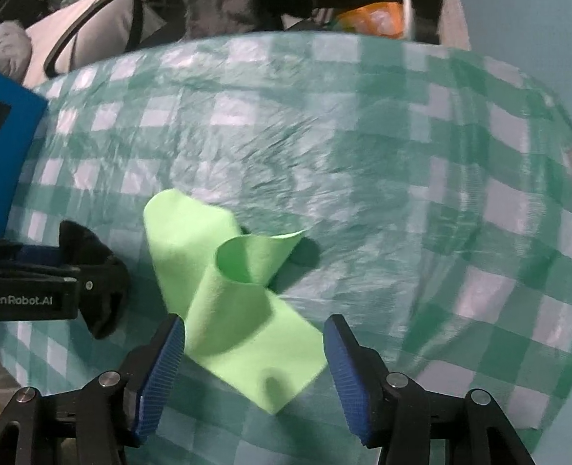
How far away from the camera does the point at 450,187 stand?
16.4 cm

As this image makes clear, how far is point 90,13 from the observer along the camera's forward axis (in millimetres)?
429

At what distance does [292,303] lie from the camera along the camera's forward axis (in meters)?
0.17

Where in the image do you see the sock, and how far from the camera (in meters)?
[103,315], 0.165 meters

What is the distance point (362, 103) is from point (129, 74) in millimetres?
225

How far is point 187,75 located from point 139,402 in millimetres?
245

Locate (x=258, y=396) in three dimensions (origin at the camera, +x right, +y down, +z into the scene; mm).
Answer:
(-15, 100, 165)

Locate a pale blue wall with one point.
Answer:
(560,3)

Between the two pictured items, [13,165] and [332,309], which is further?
[13,165]

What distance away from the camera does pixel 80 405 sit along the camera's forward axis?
0.176 feet

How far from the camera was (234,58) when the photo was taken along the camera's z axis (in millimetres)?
215

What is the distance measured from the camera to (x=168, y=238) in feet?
0.63

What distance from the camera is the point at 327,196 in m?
0.18

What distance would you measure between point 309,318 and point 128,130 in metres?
0.21

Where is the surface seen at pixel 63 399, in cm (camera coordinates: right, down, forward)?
(-6.2, 4.8, 5.8)

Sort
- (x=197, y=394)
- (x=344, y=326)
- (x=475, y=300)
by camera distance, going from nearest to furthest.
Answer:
(x=344, y=326) < (x=475, y=300) < (x=197, y=394)

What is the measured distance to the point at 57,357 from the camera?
0.20 metres

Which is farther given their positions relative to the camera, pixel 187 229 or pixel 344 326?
pixel 187 229

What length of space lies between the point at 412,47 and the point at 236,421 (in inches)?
11.59
